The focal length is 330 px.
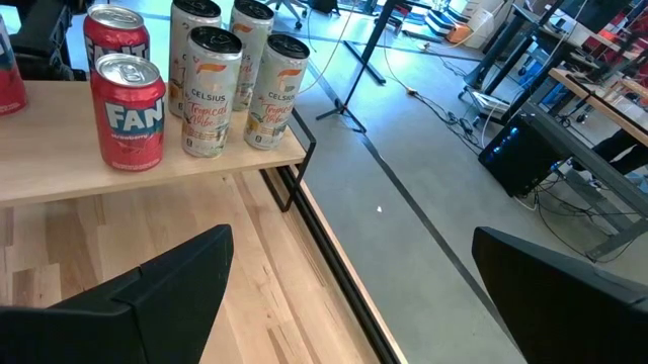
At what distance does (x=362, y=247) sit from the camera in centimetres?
175.9

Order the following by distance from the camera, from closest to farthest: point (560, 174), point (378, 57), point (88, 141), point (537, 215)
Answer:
point (88, 141) → point (537, 215) → point (560, 174) → point (378, 57)

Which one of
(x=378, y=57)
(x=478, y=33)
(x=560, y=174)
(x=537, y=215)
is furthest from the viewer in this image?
(x=478, y=33)

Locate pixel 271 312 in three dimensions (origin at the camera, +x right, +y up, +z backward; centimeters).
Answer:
(-8.6, -19.2, -48.2)

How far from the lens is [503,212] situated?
8.071 feet

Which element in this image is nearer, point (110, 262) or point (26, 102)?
point (26, 102)

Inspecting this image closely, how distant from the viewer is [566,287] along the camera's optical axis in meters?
0.072

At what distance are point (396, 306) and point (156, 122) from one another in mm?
1495

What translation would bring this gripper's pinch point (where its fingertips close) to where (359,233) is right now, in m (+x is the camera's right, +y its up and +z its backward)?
(0.156, -0.260, -1.713)

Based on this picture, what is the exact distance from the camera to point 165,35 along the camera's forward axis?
242.3cm

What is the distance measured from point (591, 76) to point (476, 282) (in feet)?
6.147

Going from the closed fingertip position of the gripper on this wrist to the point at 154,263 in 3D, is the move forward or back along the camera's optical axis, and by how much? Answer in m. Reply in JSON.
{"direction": "back", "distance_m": 0.034}

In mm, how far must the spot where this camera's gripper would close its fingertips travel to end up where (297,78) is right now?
343

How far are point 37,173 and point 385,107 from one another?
2.785m

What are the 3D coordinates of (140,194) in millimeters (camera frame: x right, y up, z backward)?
(-309, -19, -532)

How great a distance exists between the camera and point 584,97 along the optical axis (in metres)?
2.202

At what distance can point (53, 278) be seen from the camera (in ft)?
1.344

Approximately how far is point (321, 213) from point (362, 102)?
7.719 feet

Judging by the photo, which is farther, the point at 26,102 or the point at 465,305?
the point at 465,305

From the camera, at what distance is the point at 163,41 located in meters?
2.358

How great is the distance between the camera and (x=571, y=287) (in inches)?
2.78

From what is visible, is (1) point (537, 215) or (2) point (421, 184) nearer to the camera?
(2) point (421, 184)

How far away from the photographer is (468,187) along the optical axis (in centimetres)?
251.3

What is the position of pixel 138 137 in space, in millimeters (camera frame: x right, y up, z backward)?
(-202, 48, -343)

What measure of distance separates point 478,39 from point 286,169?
5606mm

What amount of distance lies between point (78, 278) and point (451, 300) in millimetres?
1699

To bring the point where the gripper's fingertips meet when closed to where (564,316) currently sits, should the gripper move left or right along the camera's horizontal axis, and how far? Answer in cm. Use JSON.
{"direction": "right", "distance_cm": 4.2}
